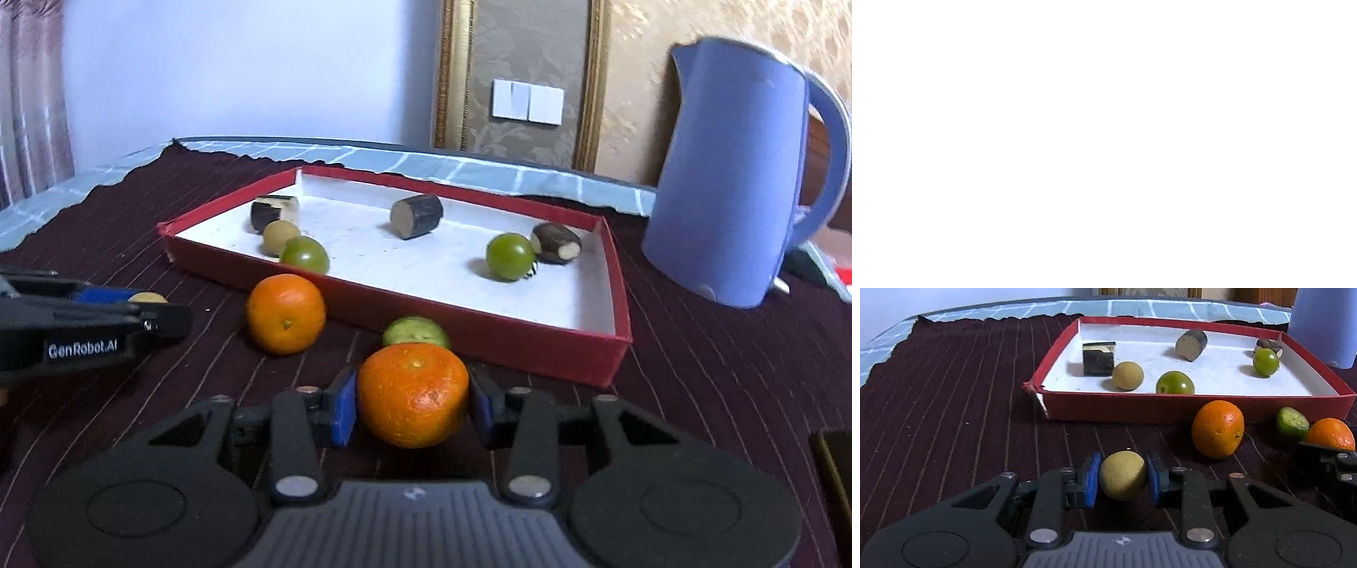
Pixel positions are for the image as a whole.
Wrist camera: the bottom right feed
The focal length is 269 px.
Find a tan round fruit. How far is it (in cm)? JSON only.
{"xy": [1122, 477], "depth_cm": 12.8}
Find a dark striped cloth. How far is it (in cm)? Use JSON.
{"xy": [947, 405], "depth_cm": 23.8}
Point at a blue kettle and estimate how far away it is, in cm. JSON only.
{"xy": [1335, 298], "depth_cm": 30.7}
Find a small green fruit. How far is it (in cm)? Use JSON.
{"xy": [1292, 423], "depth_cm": 18.5}
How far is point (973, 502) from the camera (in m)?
0.076
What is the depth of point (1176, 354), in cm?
34.0
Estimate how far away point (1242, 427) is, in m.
0.181
